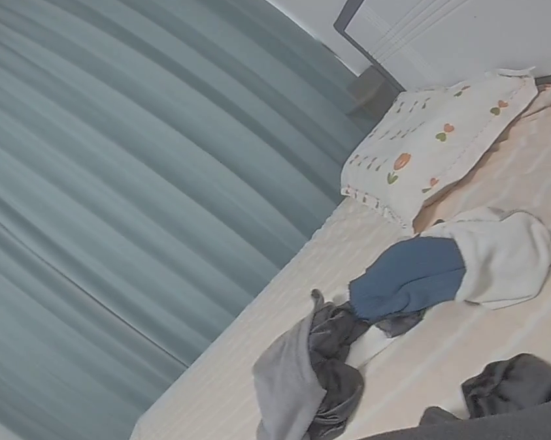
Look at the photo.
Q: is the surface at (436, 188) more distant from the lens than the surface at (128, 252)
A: No.
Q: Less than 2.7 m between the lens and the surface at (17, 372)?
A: Yes.
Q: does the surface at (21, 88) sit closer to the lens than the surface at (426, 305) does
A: No.
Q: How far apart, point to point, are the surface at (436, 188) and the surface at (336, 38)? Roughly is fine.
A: 1.0 m.
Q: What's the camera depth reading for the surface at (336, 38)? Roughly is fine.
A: 1.4 m.
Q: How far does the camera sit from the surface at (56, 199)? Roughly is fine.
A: 1.6 m.
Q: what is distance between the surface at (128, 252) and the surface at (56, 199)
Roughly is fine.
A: 0.5 m.
